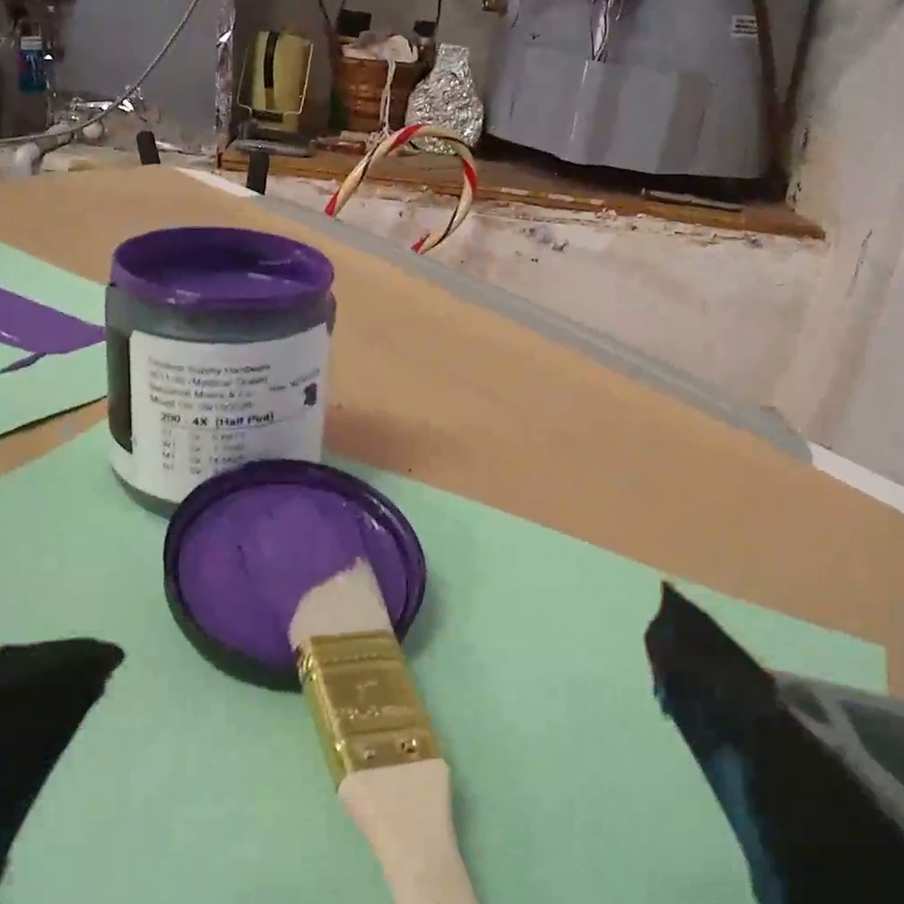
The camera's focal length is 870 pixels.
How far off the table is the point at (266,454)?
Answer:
2.5 cm
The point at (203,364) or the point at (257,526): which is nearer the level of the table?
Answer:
the point at (257,526)
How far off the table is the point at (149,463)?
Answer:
1.8 cm
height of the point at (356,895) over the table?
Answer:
0.0 cm
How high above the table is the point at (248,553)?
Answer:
1.6 cm
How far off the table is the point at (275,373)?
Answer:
5.2 cm
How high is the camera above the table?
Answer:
16.8 cm
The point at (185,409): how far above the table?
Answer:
4.1 cm
